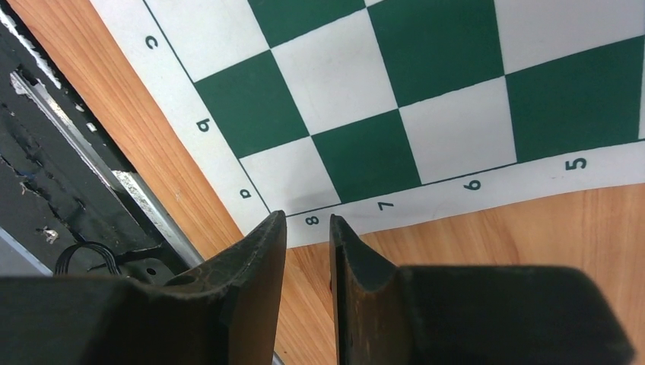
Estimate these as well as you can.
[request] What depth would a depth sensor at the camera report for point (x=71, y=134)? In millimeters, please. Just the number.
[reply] 161
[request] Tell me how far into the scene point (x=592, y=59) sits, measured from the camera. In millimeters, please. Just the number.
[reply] 104
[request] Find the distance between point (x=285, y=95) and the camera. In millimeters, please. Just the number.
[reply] 129
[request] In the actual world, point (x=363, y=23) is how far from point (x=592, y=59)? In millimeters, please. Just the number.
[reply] 74
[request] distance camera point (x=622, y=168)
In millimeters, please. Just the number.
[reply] 121
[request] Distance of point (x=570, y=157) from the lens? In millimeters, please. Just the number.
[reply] 123
